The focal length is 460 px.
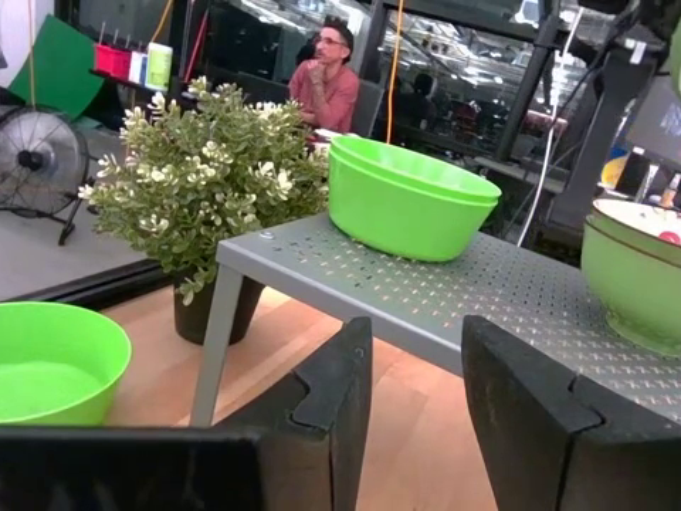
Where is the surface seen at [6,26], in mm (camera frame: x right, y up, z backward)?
(-2367, 1627, -3394)

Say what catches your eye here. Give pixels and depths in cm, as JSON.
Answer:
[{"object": "person", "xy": [334, 78], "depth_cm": 213.5}]

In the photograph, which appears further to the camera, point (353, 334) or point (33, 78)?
point (33, 78)

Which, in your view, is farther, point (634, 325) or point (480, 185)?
point (480, 185)

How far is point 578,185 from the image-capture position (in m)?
0.671

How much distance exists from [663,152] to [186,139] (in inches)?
50.85

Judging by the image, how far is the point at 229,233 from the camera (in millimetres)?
332

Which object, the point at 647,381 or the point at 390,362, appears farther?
the point at 390,362

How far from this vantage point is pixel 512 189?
1.211 meters

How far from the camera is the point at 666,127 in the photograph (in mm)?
1134

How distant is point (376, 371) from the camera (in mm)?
441

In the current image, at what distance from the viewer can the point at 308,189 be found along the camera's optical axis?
35.1 centimetres

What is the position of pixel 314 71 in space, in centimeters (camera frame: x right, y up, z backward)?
(-11.8, 85.0, -213.9)

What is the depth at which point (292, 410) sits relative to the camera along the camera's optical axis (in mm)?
63

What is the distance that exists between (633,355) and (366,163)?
17.8 centimetres

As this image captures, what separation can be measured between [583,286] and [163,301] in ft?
1.254

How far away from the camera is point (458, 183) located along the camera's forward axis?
325 mm

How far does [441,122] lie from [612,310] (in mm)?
2832
